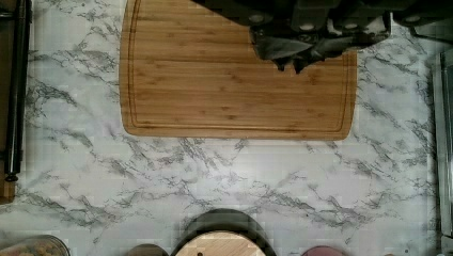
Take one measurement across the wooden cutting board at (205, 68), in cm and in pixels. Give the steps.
Actual size ≈ 42.1 cm
Edges: (120, 67), (356, 72)
Size in pixels = √((356 − 120)² + (72 − 67)²) = 236 px
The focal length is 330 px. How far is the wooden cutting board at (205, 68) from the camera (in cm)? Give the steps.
Depth = focal length × actual size / size in pixels = 330 × 42.1 / 236 = 58.9 cm
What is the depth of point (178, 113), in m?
0.579
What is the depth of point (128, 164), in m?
0.587
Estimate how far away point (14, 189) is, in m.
0.565
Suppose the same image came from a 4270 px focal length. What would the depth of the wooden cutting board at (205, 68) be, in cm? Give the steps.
Depth = focal length × actual size / size in pixels = 4270 × 42.1 / 236 = 761.7 cm
